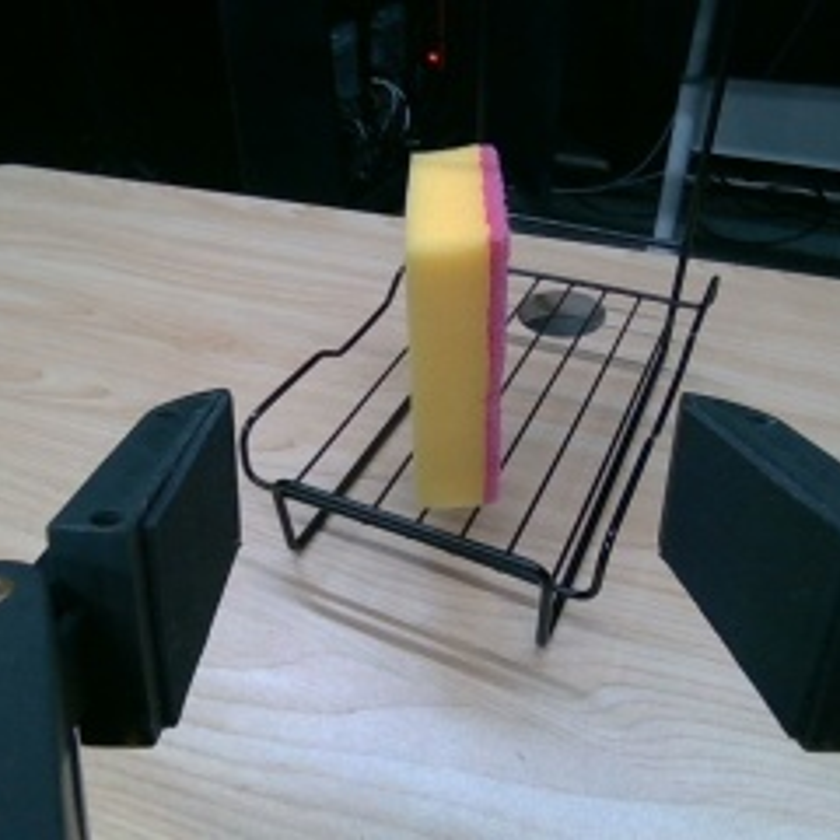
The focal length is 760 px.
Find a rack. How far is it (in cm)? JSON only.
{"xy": [579, 421], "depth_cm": 36.6}
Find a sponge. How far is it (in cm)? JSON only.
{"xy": [453, 334], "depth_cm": 23.0}
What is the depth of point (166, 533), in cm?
7.4
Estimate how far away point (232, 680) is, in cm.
27.4
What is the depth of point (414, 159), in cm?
26.1
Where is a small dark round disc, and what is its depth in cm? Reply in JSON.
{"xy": [561, 313], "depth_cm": 43.4}
